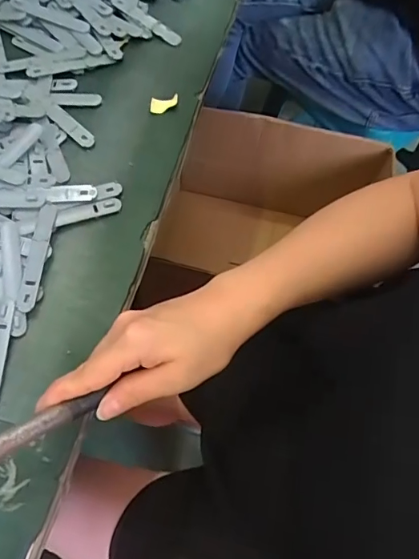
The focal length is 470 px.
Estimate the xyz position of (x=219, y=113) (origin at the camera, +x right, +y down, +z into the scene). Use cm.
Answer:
(1.6, -25.5, 70.7)

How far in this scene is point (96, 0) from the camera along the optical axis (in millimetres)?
488

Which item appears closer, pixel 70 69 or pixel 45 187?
pixel 45 187

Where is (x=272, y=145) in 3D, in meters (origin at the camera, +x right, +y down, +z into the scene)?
(0.101, -0.217, 0.754)

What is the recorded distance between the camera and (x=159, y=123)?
17.81 inches

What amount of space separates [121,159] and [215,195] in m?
0.526

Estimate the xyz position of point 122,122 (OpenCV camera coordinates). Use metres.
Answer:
(-0.085, -0.155, 0.446)

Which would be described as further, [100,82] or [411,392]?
[100,82]

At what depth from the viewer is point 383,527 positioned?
1.120ft

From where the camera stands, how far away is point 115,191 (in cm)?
41.6

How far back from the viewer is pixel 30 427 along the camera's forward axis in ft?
0.947

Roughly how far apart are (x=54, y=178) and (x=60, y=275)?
90 millimetres

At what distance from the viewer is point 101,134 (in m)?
0.436

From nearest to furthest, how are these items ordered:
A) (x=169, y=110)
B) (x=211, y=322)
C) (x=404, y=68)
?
(x=211, y=322), (x=169, y=110), (x=404, y=68)

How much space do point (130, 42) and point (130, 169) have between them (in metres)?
0.166

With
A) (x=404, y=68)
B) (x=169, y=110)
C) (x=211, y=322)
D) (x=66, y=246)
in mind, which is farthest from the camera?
(x=404, y=68)

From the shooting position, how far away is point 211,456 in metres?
0.433

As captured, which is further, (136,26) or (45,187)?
(136,26)

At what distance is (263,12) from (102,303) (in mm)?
624

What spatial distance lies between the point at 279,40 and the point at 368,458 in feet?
2.250

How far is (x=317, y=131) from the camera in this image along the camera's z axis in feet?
2.354

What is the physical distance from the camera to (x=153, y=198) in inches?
16.48

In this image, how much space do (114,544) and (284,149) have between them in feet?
1.933
